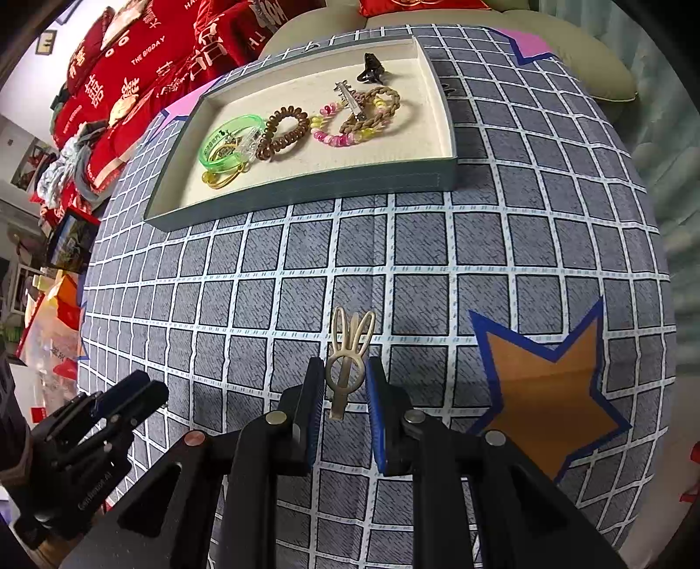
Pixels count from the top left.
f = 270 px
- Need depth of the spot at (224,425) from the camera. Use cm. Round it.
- Depth: 18 centimetres.
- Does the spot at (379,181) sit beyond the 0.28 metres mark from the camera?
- nope
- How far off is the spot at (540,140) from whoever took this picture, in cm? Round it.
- I'd estimate 15 centimetres.
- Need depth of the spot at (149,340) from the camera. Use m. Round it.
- The depth is 0.22 metres.
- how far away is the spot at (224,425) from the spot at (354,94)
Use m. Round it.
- Roughly 0.31 metres in a straight line.
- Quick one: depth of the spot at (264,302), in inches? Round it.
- It's 7 inches away.
